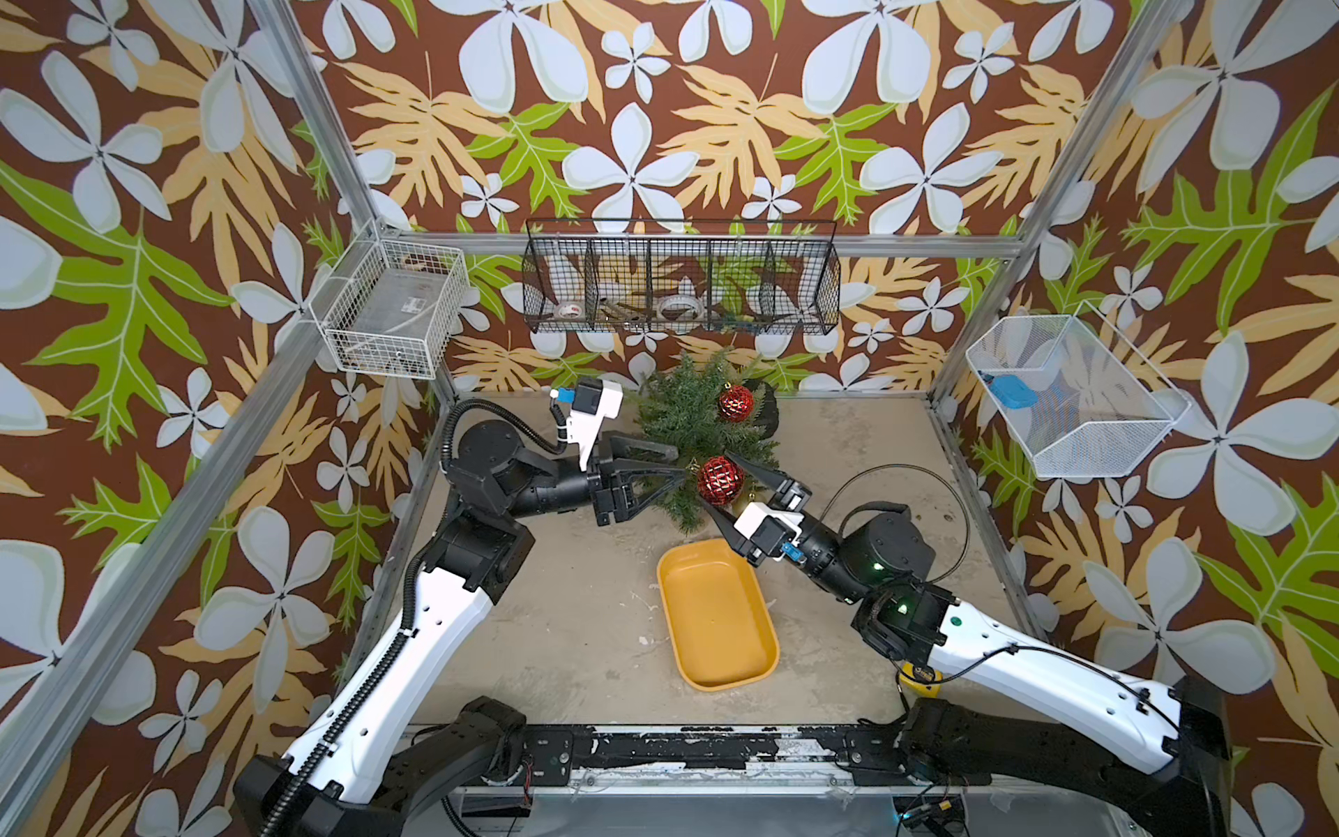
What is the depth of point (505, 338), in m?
1.145
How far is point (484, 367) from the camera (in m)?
1.215
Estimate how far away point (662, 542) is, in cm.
98.4
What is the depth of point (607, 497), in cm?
51.7
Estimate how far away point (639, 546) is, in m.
0.978
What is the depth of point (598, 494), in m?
0.511
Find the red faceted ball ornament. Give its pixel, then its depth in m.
(736, 404), 0.725 m
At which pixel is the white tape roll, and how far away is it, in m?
(676, 305), 1.007 m
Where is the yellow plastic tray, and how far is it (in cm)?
(702, 585), 91.6 cm
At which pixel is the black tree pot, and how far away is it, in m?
(768, 413), 1.115 m
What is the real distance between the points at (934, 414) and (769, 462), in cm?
64.6
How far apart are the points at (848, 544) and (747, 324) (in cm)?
56.8
